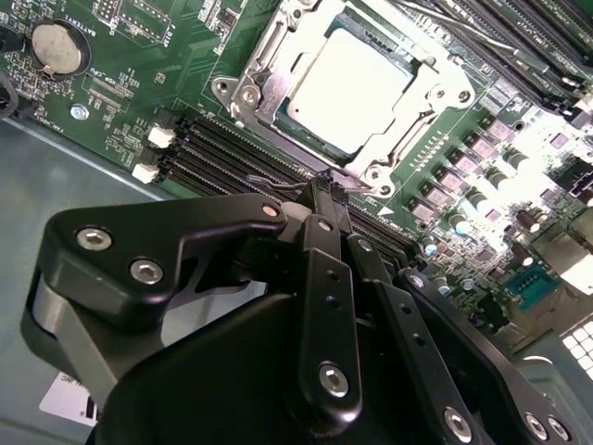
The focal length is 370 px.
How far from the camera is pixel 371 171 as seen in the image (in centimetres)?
17.7

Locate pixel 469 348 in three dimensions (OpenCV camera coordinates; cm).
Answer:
(4.6, 3.3, 9.5)

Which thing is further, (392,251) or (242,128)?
(392,251)

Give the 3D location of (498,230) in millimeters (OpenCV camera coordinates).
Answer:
(112, 5, 201)

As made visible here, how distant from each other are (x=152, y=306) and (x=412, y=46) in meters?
0.14

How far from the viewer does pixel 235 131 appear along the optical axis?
175mm

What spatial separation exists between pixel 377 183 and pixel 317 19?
0.260 feet

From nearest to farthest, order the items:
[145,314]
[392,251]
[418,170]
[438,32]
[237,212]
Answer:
[145,314]
[237,212]
[438,32]
[418,170]
[392,251]

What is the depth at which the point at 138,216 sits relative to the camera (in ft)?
0.27

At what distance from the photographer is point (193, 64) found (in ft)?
0.53

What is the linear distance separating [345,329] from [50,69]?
0.17 meters

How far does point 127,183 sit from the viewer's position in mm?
183

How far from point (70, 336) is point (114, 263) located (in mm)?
16

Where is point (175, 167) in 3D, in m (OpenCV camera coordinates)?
(-0.059, -0.026, 0.180)

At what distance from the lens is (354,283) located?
0.11 m

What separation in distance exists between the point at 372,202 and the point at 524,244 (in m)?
0.09

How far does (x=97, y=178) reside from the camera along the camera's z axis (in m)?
0.18

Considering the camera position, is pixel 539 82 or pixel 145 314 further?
pixel 539 82

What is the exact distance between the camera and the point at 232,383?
0.06 metres

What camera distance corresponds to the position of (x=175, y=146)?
167 millimetres

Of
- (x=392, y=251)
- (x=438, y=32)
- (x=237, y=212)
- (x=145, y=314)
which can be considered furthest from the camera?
(x=392, y=251)

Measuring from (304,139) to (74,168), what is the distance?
11.0cm
